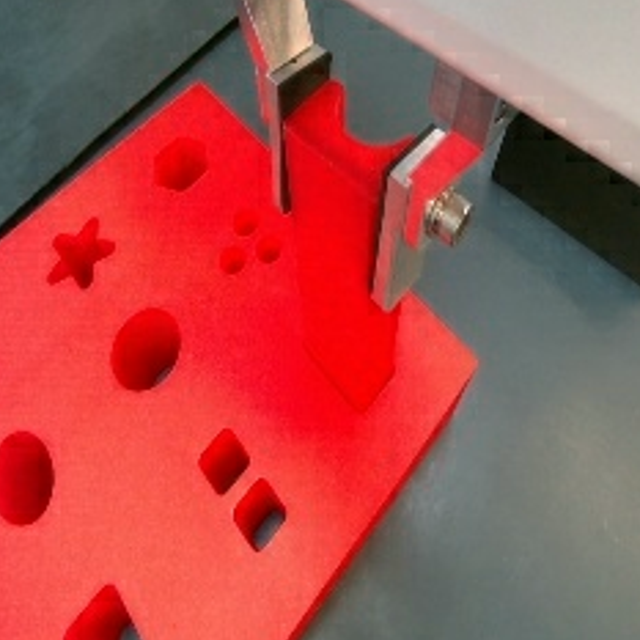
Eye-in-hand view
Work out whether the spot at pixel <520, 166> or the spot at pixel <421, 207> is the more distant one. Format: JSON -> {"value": "spot at pixel <520, 166>"}
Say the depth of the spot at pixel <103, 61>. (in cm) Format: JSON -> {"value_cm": 32.3}
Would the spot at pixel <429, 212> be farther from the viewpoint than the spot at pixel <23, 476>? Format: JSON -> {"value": false}
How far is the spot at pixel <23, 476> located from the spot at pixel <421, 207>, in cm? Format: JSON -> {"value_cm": 21.9}
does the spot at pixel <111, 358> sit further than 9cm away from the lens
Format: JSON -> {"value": true}
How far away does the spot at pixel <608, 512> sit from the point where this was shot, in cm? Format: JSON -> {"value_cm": 22.6}
